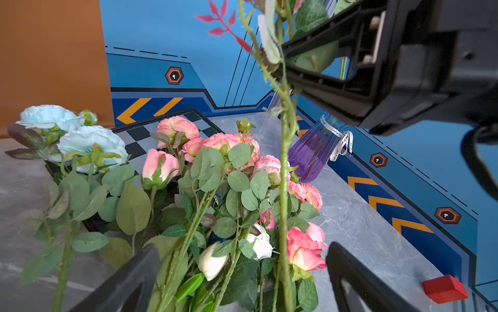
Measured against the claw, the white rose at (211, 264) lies left.
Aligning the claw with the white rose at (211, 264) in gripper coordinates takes 2 inches left and 6 inches down.
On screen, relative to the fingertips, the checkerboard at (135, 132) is higher.
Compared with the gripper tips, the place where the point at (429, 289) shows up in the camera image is lower.
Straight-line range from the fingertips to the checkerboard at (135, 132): 14 inches.
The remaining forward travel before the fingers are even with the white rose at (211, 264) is 3 inches.
